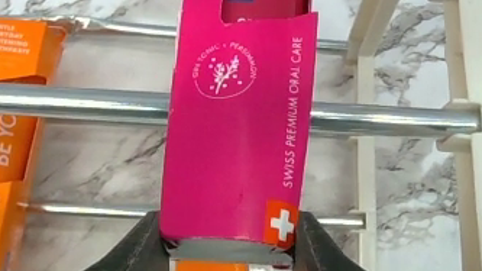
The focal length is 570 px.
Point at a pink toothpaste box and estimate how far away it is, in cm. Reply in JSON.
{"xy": [242, 90], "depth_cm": 13.7}
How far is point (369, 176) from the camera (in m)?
0.341
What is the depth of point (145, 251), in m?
0.114
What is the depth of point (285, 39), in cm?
14.2
